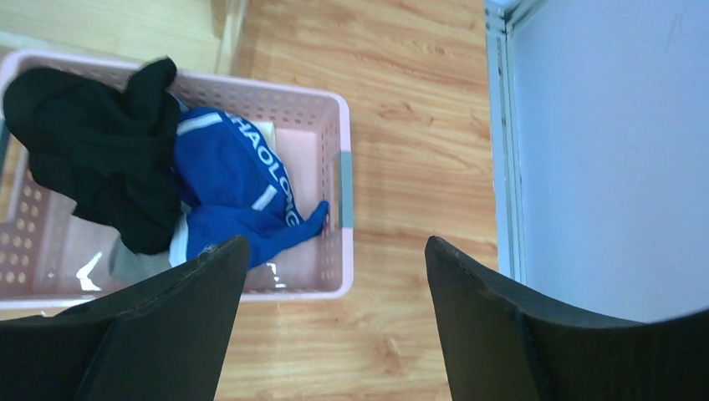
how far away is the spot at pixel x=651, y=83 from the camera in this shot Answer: 42.3 cm
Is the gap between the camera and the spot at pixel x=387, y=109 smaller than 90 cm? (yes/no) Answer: yes
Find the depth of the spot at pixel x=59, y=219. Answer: 34.3 cm
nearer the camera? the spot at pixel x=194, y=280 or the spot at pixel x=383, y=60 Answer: the spot at pixel x=194, y=280
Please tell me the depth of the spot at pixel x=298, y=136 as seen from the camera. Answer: 44.3 cm
